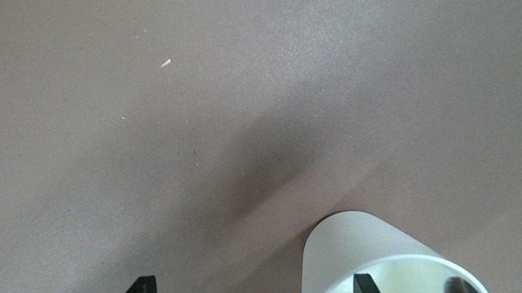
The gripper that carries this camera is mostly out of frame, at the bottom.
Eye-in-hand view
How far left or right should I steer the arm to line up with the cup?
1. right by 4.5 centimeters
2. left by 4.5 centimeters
1. right by 4.5 centimeters

